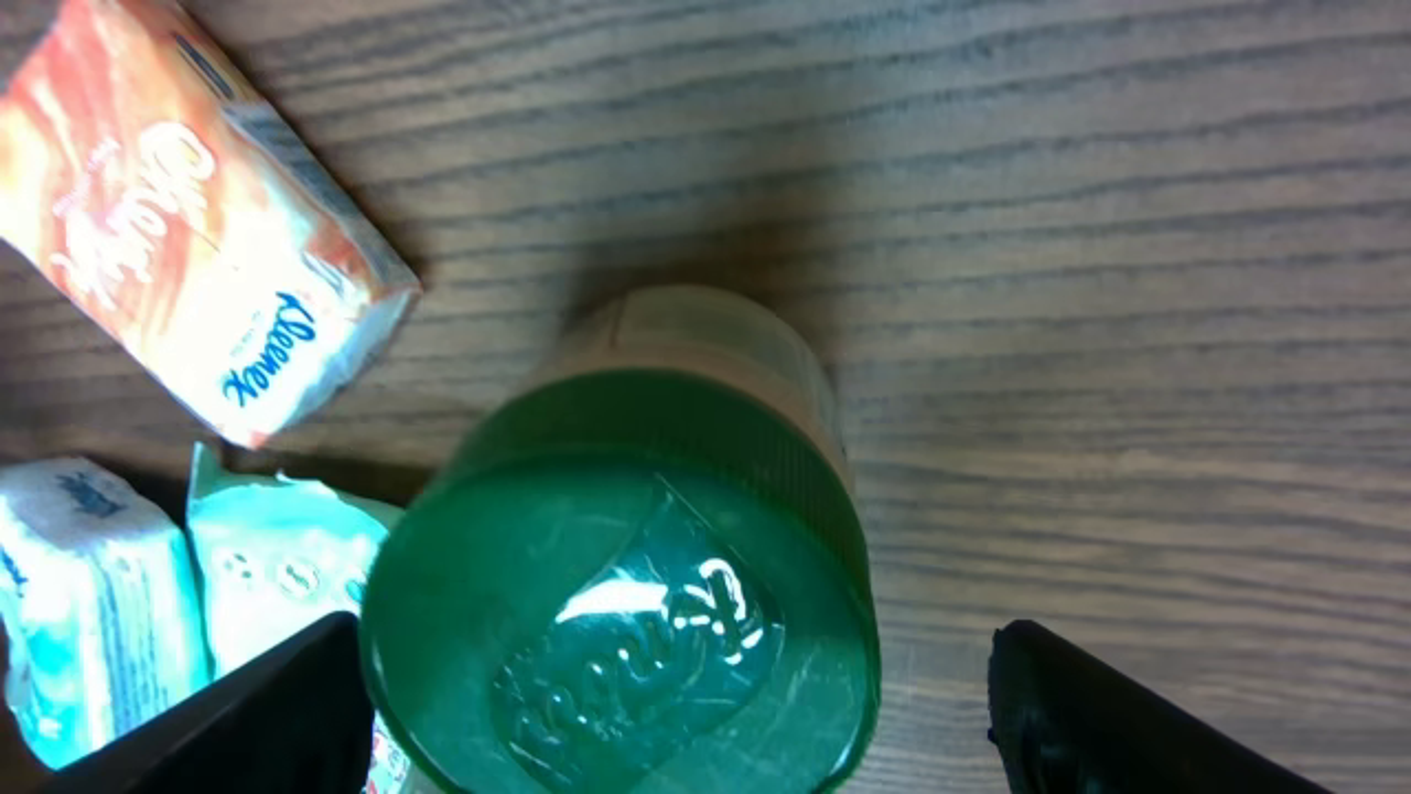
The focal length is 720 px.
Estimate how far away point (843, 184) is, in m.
0.15
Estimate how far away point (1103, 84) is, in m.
0.14
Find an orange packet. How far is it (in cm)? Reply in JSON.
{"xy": [179, 212], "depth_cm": 12.9}
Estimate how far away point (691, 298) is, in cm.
14.4
